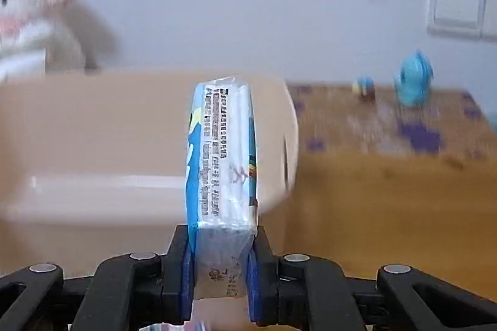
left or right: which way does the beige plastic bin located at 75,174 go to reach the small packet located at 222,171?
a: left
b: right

b

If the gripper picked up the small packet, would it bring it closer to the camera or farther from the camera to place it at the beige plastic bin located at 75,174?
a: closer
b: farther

b

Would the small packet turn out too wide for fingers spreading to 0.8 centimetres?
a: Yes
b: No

a

